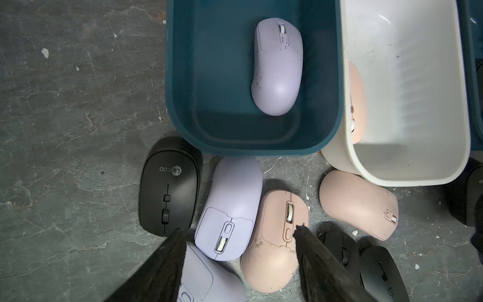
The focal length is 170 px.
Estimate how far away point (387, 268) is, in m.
0.21
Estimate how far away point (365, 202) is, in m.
0.20
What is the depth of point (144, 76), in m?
0.20
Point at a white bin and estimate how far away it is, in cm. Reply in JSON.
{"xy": [401, 40], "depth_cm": 25.1}
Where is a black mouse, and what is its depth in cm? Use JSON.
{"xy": [173, 165], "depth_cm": 16.7}
